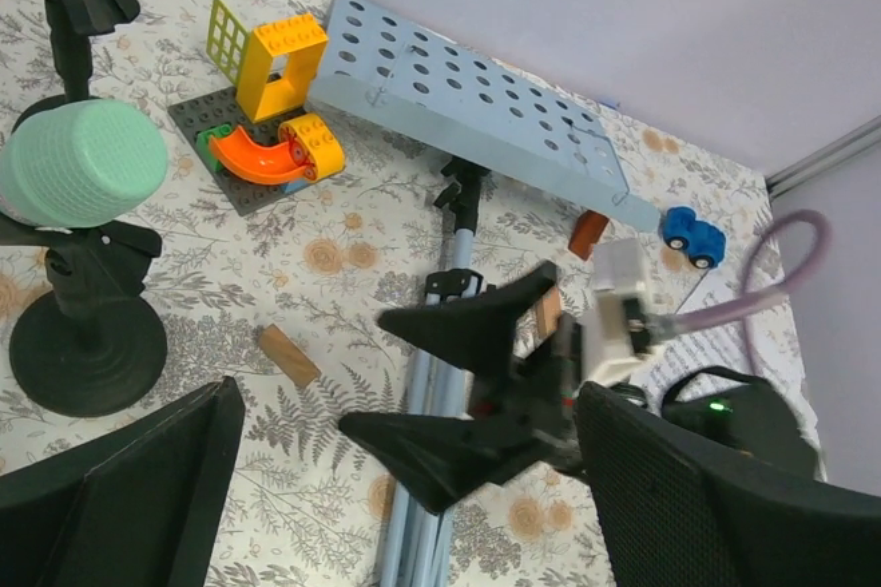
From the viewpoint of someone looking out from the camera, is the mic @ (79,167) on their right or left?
left
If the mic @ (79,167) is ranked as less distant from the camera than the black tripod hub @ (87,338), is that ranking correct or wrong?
correct
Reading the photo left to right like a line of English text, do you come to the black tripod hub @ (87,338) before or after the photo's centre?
before
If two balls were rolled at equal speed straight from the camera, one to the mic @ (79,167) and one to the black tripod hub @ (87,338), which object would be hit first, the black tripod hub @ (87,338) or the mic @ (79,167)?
the mic
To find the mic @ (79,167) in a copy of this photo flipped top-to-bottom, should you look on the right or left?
left
